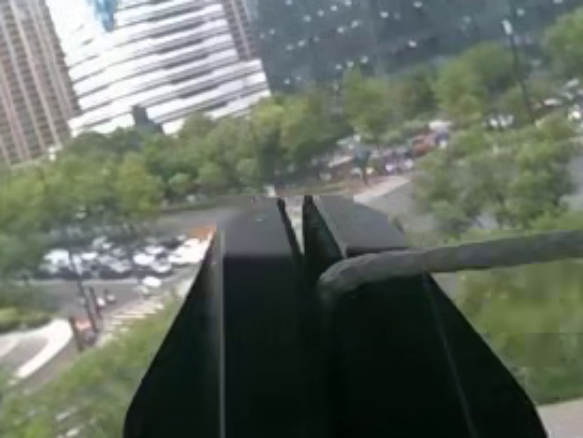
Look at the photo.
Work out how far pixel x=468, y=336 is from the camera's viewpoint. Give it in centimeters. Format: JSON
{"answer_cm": 7.1}
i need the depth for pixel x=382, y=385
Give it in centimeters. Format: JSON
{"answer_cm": 6.6}
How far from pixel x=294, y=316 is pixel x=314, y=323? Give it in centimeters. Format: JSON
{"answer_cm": 0.2}
